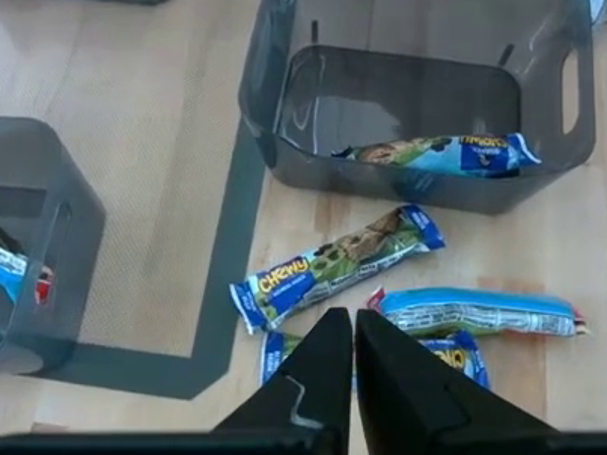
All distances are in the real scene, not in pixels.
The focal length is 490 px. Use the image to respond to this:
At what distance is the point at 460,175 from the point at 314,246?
0.335 ft

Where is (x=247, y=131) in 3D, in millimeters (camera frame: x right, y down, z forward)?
(-40, -69, 356)

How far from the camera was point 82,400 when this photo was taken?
29.3 centimetres

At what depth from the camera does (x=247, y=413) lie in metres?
0.062

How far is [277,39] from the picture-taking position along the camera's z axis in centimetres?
35.4

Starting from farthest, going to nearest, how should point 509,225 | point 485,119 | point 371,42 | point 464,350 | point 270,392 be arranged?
point 371,42 → point 485,119 → point 509,225 → point 464,350 → point 270,392

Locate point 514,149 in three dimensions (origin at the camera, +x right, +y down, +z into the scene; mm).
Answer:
(138, -51, 318)

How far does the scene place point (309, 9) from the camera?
37.2cm

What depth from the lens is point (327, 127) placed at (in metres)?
0.354

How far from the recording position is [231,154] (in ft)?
1.149

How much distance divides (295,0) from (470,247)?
8.70 inches

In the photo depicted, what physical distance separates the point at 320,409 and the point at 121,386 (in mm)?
270

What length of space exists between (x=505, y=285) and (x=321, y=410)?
0.282m

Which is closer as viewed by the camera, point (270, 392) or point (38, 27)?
point (270, 392)

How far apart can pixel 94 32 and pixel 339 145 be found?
219mm

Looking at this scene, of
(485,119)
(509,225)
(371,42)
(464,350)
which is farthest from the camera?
(371,42)

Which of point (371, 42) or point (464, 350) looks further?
point (371, 42)

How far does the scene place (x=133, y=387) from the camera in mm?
295

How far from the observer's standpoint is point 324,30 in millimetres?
377

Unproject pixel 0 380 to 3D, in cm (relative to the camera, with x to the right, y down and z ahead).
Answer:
(-18.7, 9.5, 29.8)

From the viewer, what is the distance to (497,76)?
0.366 m

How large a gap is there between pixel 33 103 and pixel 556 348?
1.325 ft

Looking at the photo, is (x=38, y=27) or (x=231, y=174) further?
(x=38, y=27)
